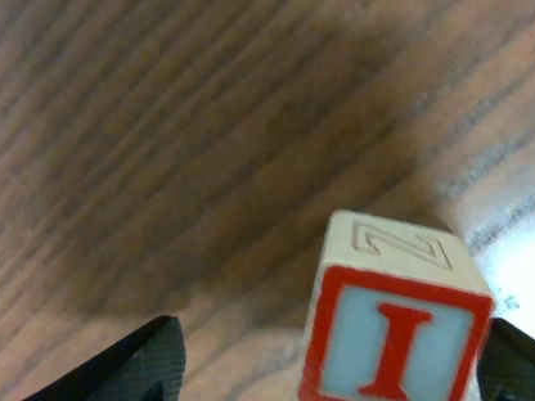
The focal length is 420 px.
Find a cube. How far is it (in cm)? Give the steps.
Position in the image: (403, 297)
Edge pixels: (310, 303), (482, 342)
Size in the image = √((482 − 310)² + (342 − 303)²) = 176 px
Real size ≈ 2.9 cm
Depth = focal length × real size / size in the image = 420 × 2.9 / 176 = 6.9 cm
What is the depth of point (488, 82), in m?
0.09
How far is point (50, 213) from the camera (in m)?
0.11
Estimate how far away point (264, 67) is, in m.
0.09
